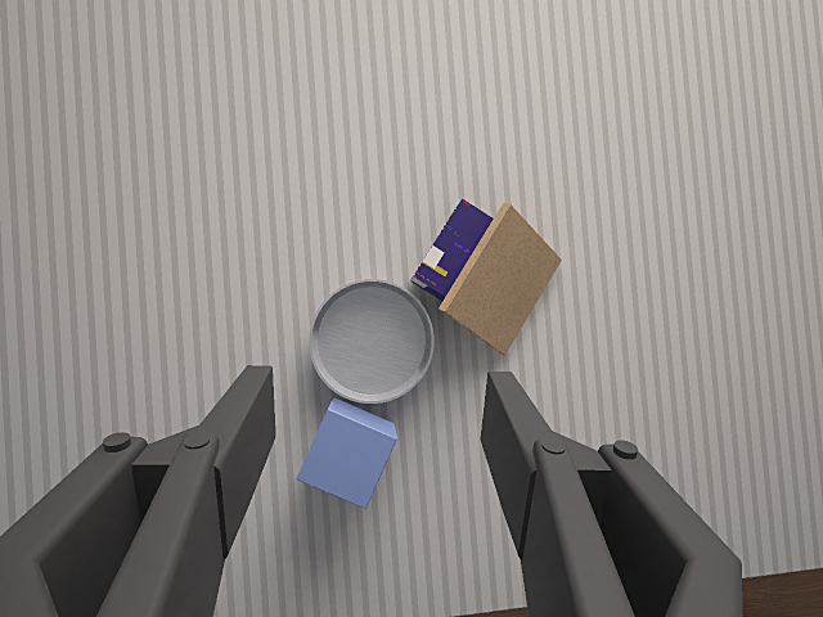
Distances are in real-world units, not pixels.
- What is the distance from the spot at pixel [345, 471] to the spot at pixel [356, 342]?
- 112 millimeters
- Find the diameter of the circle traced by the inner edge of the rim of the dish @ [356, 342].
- 104 millimeters
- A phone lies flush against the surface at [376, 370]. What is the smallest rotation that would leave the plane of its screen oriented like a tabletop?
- 0°
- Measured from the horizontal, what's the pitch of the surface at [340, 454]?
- 0°
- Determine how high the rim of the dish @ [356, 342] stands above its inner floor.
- 17 millimeters
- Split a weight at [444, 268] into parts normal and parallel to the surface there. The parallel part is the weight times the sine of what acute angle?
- 0°
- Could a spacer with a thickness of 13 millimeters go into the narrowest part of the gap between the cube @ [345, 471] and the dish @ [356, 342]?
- No
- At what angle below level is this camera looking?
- 85°
